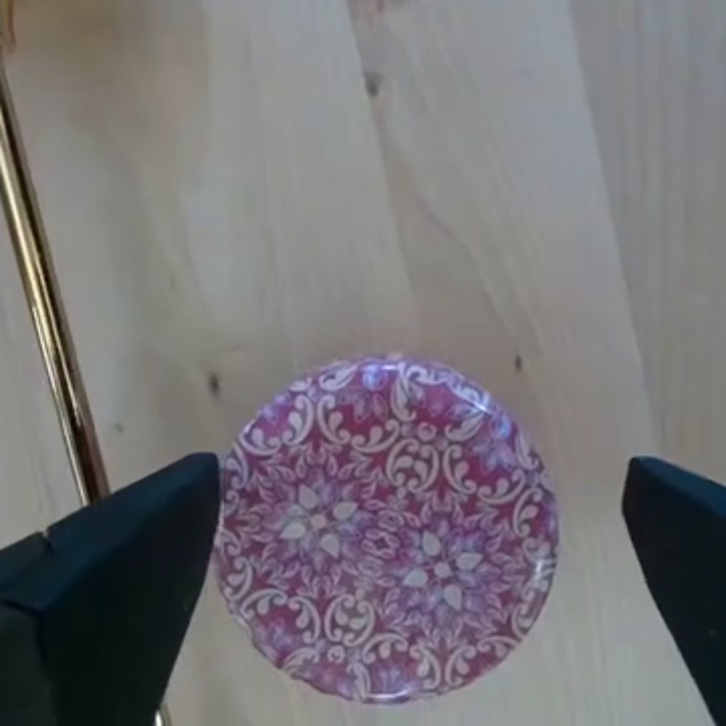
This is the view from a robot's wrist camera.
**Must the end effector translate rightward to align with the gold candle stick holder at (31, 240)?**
No.

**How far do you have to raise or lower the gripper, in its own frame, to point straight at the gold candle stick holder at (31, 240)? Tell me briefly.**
It's 3.7 centimetres up in the gripper's frame.

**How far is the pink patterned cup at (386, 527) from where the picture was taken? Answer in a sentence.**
The estimated depth of the pink patterned cup at (386, 527) from the camera is 11.2 centimetres.

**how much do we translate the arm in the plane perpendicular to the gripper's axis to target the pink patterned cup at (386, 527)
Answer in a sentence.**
To line the gripper up with the pink patterned cup at (386, 527), it should move 0.5 centimetres to the left and 0.8 centimetres down.

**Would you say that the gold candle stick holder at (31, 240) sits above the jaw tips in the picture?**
Yes.

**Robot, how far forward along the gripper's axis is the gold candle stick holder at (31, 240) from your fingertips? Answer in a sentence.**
The forward distance from the fingertips along the tool axis to the gold candle stick holder at (31, 240) is 2.3 centimetres.

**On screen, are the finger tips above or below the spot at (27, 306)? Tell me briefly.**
In the camera image, the finger tips are below the spot at (27, 306).

